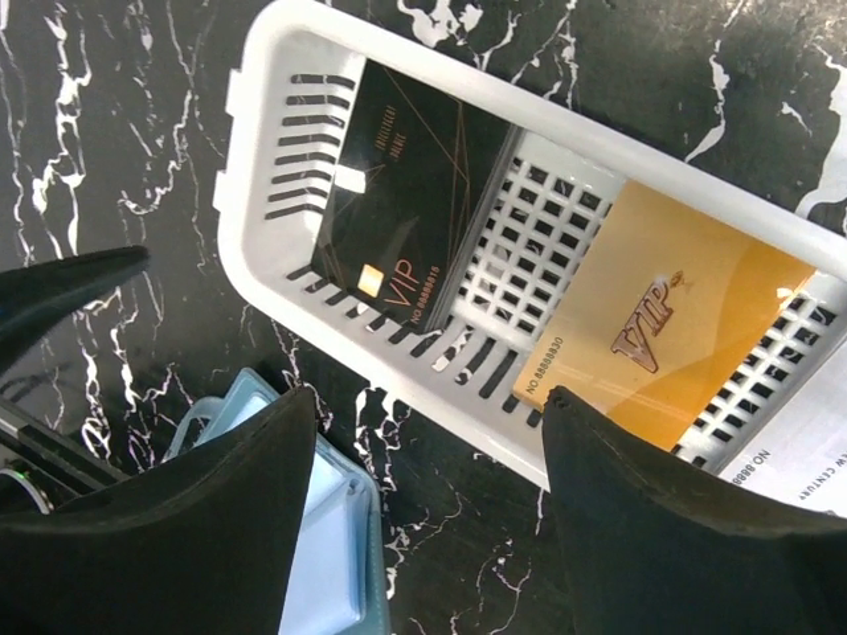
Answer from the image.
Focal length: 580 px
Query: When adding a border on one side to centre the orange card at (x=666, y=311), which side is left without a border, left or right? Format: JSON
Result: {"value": "left"}
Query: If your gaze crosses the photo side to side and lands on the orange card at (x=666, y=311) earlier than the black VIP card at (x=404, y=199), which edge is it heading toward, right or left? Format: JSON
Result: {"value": "left"}
